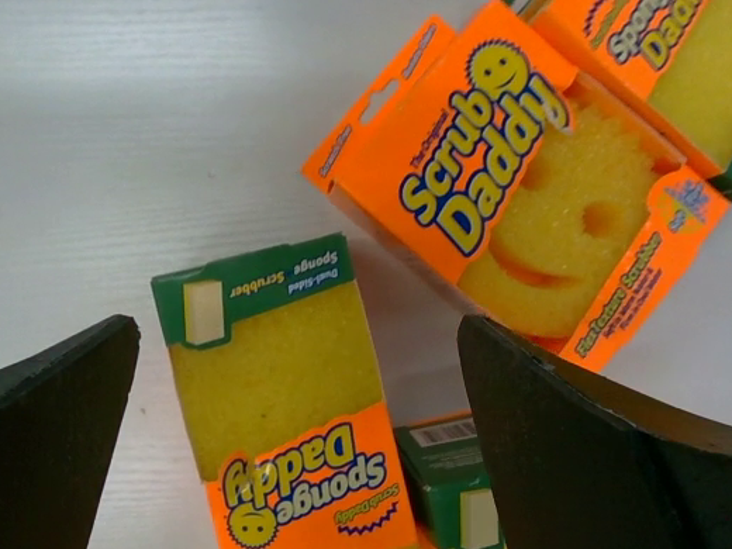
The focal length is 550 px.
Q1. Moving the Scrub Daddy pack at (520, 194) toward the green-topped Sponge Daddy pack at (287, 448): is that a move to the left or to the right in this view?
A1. left

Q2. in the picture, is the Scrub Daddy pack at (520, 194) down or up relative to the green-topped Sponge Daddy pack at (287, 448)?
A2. up

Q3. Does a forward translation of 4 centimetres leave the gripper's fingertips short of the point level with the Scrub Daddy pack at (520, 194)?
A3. Yes.

